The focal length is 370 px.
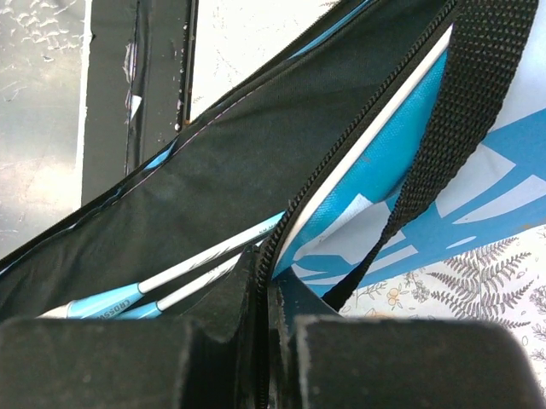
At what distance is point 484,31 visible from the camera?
0.317 ft

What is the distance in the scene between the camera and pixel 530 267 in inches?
14.83

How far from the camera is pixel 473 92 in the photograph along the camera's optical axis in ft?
0.332

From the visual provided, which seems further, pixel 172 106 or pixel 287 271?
pixel 172 106

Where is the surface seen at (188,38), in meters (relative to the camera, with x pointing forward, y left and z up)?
(0.420, 0.096, 0.190)

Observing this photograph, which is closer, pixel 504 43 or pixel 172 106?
pixel 504 43

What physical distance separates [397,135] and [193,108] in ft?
1.174

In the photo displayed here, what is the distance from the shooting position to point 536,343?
37.9 cm

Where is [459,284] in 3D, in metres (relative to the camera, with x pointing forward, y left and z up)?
(0.388, -0.195, -0.084)

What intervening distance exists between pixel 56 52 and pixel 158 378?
0.526 m

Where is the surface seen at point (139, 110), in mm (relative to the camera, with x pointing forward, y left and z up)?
(431, 157, 111)

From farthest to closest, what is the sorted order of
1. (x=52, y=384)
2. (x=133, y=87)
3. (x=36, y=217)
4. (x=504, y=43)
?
(x=36, y=217) > (x=133, y=87) > (x=504, y=43) > (x=52, y=384)

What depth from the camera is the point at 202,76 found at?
16.53 inches

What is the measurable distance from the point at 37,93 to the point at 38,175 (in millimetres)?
102

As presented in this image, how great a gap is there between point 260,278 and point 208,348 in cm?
6.7

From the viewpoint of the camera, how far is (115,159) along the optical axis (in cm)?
43.7

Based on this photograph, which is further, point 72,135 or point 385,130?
point 72,135

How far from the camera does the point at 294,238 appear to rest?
102 mm

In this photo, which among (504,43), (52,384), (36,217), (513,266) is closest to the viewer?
(52,384)

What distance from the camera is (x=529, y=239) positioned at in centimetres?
37.3

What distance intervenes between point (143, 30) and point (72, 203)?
225 mm

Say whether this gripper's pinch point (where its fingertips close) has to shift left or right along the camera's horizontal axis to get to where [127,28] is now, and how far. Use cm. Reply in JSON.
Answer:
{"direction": "left", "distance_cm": 16.6}

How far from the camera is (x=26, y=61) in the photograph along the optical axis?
0.450 m

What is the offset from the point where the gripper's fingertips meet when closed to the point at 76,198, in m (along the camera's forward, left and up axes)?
(0.299, 0.239, 0.027)

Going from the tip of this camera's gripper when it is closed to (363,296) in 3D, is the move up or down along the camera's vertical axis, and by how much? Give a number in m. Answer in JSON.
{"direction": "down", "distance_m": 0.081}

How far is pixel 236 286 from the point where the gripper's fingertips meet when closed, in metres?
0.051

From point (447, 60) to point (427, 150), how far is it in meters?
0.024
